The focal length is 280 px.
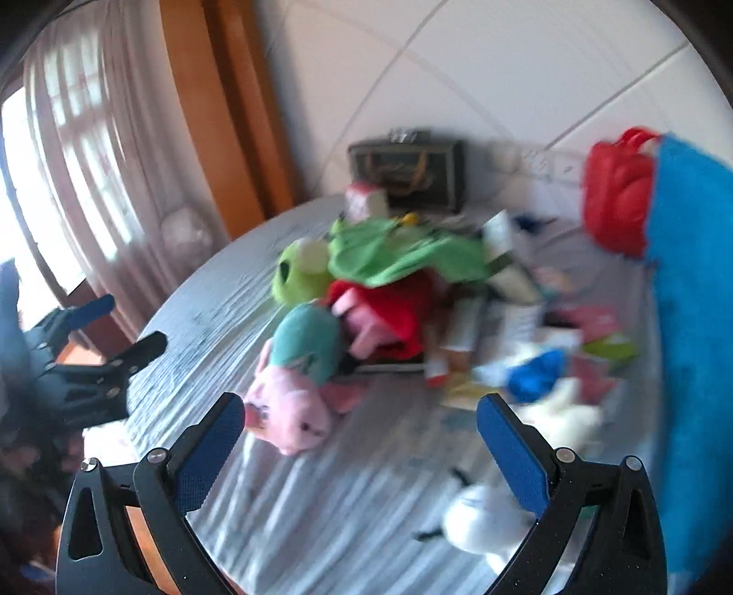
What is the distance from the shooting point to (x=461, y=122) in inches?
21.40

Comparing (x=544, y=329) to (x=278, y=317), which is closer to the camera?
(x=544, y=329)

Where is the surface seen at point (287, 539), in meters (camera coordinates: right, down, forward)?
(-0.073, 0.228, 0.204)

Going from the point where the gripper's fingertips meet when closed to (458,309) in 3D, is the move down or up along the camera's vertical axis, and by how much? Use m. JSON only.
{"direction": "up", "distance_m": 0.038}

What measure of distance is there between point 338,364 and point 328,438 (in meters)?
0.085

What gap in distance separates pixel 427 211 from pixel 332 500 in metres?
0.624

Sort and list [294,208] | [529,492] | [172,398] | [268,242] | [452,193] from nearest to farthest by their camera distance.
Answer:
[529,492] → [172,398] → [452,193] → [268,242] → [294,208]

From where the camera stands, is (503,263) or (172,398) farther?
(172,398)

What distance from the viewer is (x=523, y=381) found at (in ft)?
0.679

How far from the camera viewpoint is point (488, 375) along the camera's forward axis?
27.0 cm

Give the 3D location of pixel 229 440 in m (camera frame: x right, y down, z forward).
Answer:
(-0.051, 0.050, 0.092)

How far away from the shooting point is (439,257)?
254 millimetres

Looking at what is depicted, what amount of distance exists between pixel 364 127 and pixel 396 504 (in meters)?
0.837

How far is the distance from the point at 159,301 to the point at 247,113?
3.771ft

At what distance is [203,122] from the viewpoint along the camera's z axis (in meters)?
0.719

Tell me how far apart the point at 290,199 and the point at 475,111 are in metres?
0.633

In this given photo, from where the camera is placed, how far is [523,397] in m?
0.207

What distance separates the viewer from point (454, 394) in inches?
11.42

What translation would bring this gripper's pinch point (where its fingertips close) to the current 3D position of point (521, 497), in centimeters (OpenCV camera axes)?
(5.0, 2.3, -6.5)

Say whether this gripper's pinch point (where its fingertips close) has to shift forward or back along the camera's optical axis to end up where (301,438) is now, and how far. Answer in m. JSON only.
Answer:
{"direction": "forward", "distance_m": 0.093}

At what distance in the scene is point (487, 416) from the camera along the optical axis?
0.329ft

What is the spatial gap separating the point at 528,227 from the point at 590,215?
0.510ft

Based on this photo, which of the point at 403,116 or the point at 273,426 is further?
the point at 403,116

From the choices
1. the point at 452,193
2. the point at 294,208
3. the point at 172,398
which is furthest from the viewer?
the point at 294,208

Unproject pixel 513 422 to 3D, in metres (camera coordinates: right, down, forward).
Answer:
(0.053, 0.039, 0.082)

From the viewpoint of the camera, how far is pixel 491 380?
0.266m

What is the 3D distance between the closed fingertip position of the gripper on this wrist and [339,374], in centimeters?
18.9
